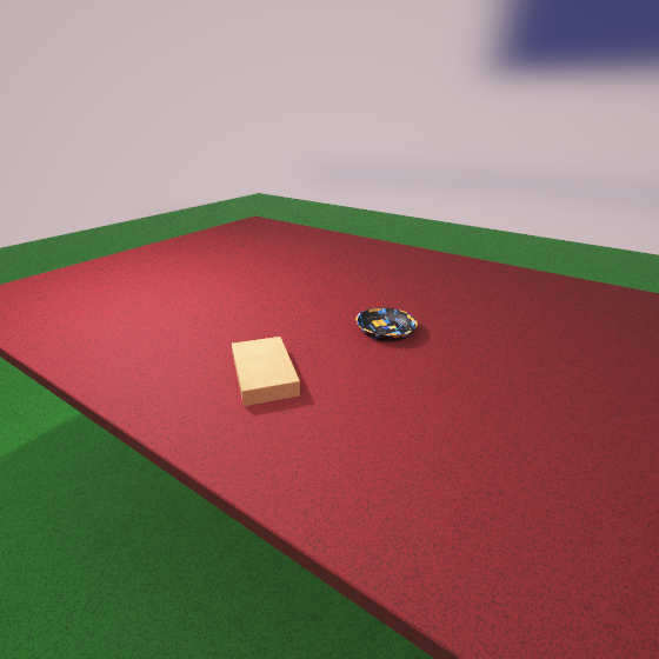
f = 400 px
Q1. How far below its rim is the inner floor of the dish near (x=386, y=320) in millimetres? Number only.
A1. 22

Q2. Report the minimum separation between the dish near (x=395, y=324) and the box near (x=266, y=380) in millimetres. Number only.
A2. 168

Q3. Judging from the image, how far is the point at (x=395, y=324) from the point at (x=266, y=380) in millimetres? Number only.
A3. 360

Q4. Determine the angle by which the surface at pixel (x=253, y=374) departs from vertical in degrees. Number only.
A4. 90

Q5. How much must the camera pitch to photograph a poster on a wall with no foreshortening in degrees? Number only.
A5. 29

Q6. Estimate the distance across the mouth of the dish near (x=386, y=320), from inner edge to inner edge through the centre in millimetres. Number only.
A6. 122

